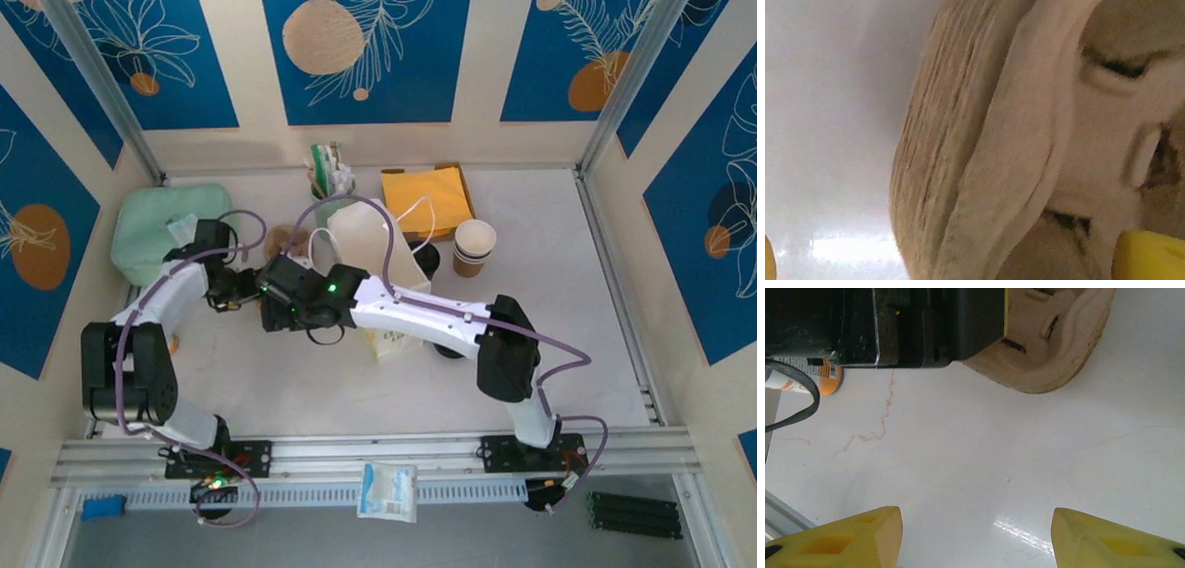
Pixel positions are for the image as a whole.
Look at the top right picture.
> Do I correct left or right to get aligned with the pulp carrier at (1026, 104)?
My answer: right.
